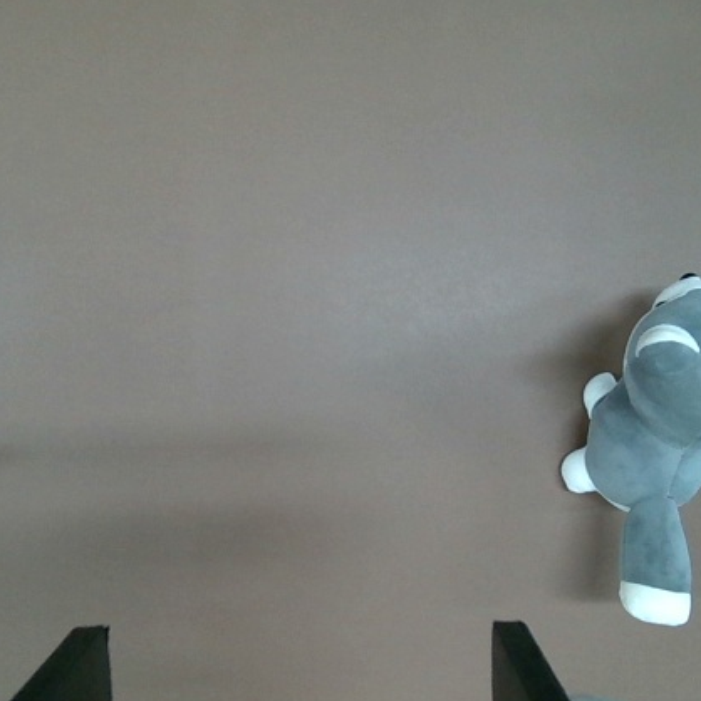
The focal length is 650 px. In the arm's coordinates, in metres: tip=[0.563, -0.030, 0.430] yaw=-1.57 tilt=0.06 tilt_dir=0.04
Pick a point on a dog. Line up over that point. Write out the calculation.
Dog: pixel (685, 413)
Going straight down, the gripper lands at: (329, 437)
Gap right in the picture ≈ 0.260 m
Gap up in the picture ≈ 0.028 m
Picture right, in the arm's axes = (cos(yaw), sin(yaw)) = (cos(-1.57), sin(-1.57)) = (0.001, -1.000)
Picture up, in the arm's axes = (-sin(yaw), cos(yaw)) = (1.000, 0.001)
Move = gap right × picture right + gap up × picture up = 0.260 × (0.001, -1.000) + 0.028 × (1.000, 0.001) = (0.028, -0.260) m
New position = tip + move = (0.563, -0.030) + (0.028, -0.260) = (0.591, -0.290) m
Distance to move = √(0.028² + (-0.260)²) = 0.262 m
Lined up already (within 0.02 m)? 0.262 ≥ 0.02, so no
